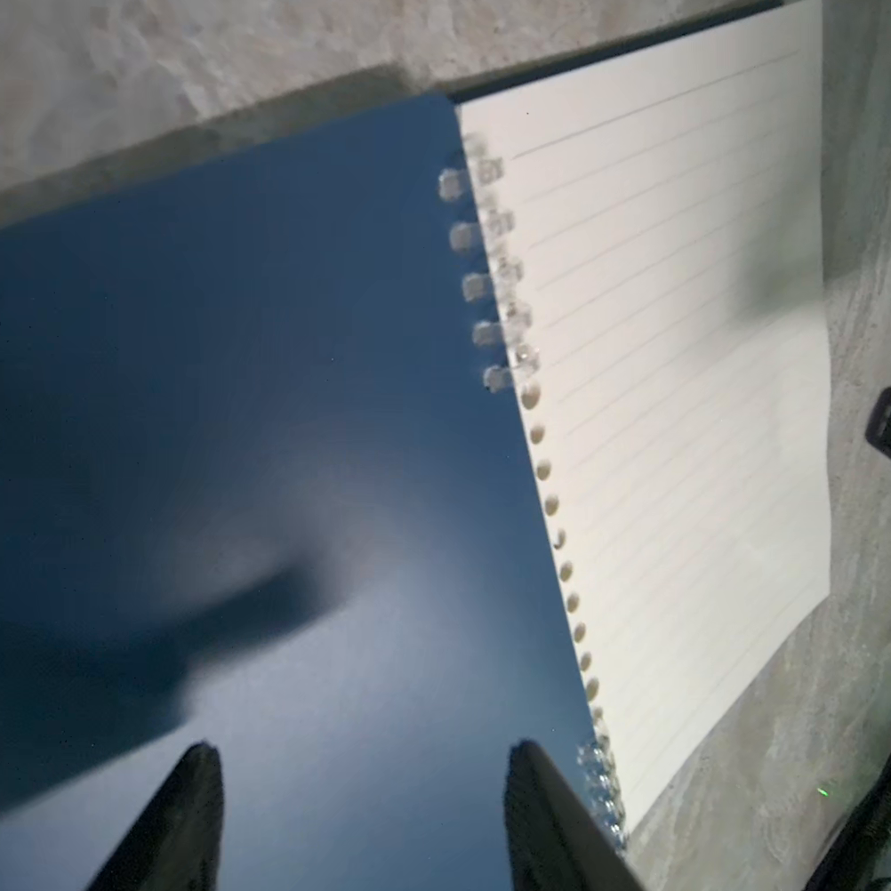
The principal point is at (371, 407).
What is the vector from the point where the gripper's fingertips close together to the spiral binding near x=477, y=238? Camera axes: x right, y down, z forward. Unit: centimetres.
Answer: [2.5, -8.8, 3.5]
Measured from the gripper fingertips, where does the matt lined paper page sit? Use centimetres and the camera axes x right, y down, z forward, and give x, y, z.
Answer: [7.9, -10.9, 6.6]
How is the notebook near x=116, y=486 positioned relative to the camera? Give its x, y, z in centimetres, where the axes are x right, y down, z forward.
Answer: [-4.2, 1.0, 10.2]
